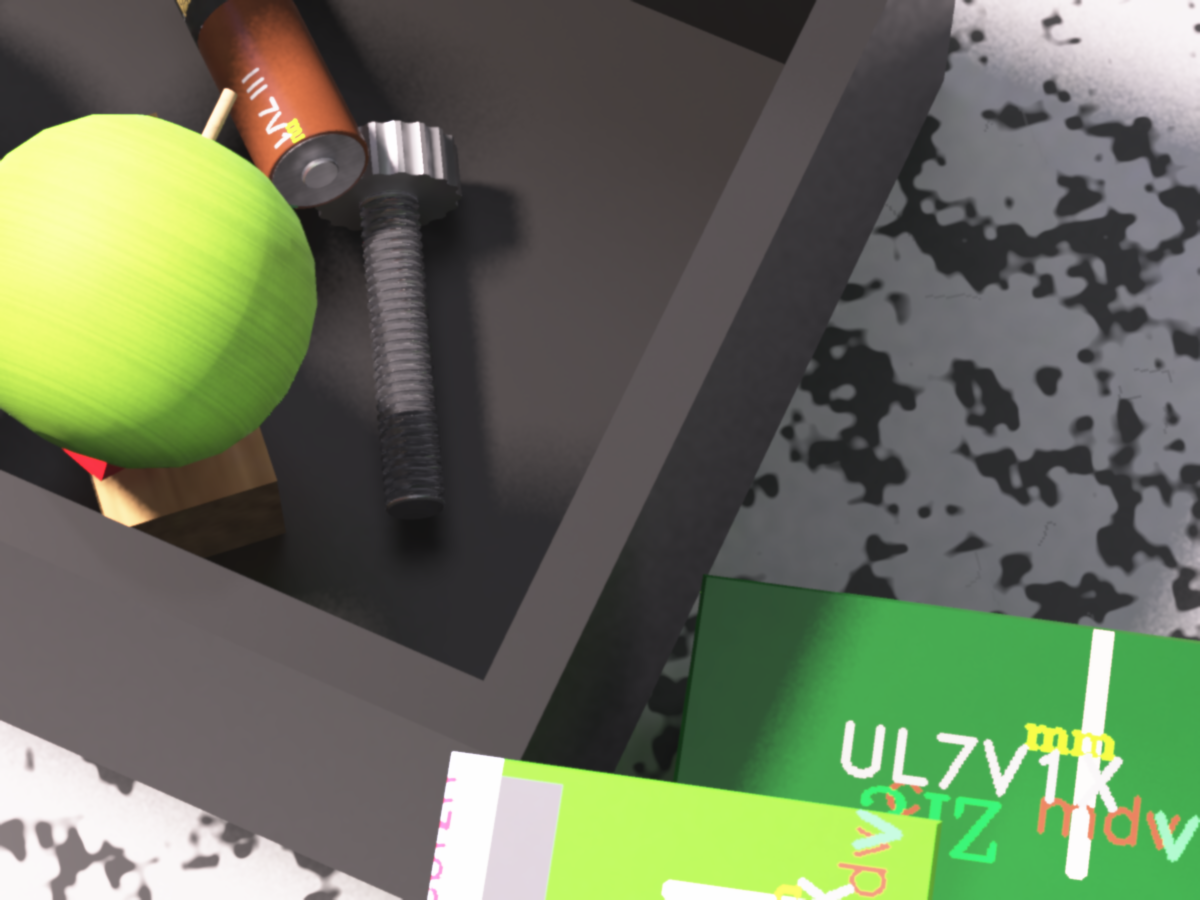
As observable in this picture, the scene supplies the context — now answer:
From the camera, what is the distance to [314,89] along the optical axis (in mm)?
982

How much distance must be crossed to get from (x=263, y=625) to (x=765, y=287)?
0.11 meters

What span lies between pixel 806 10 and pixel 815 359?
0.07m

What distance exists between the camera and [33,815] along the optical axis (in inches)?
38.51

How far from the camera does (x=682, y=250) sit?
1.02 metres

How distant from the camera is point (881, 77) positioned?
94.0 centimetres

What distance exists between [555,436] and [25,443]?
0.10 m

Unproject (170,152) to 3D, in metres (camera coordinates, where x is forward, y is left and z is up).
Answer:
(0.878, 0.074, 0.051)

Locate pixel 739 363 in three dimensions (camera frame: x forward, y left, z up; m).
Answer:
(0.915, -0.025, 0.015)

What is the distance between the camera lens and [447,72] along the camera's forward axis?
103.0 cm

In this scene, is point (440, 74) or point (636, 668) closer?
point (636, 668)

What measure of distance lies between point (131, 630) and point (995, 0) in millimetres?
254

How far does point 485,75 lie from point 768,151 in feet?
0.48

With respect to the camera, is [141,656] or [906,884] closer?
[906,884]

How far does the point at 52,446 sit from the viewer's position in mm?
1002

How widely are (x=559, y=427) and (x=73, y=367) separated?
156 mm

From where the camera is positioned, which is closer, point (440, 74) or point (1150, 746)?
point (1150, 746)

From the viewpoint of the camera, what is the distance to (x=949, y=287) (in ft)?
3.33

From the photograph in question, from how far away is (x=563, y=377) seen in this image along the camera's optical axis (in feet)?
3.30

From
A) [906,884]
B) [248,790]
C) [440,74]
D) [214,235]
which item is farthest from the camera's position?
[440,74]

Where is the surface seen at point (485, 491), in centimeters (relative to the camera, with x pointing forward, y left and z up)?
(99.8, 2.2, -0.8)

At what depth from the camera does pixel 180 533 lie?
0.98m

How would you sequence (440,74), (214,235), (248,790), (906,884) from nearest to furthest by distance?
1. (906,884)
2. (214,235)
3. (248,790)
4. (440,74)
